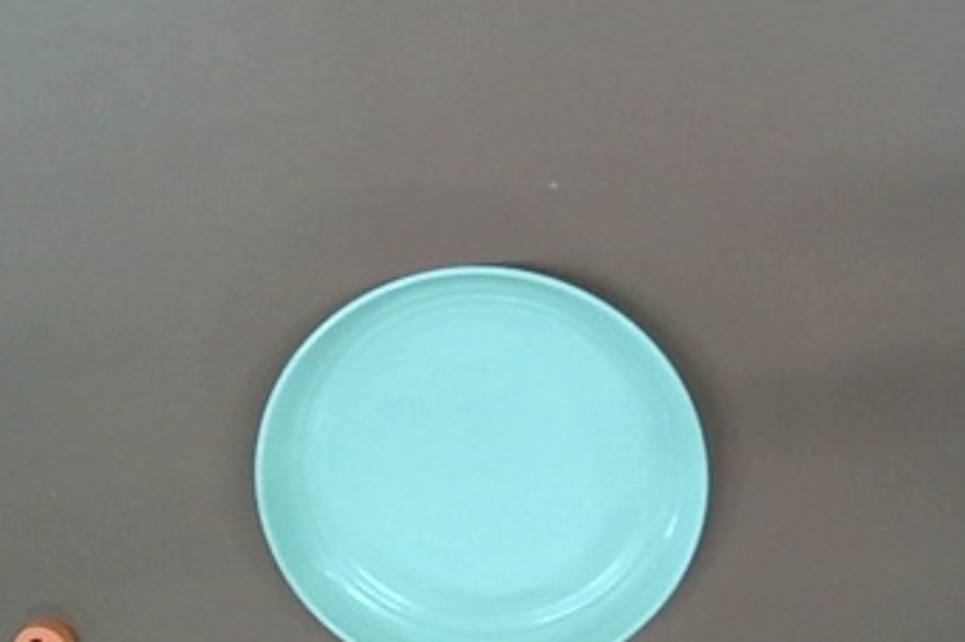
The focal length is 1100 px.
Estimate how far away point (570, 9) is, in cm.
45.3
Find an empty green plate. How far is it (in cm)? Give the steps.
Pixel: (485, 476)
Opposite edges: (256, 476), (708, 476)
Apparent span = 708 - 256 = 452 px
Physical span: about 19.8 cm
Distance = focal length * physical span / apparent span = 1100 * 19.8 / 452 = 48.2 cm
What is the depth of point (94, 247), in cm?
48.0
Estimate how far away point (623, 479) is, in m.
0.502
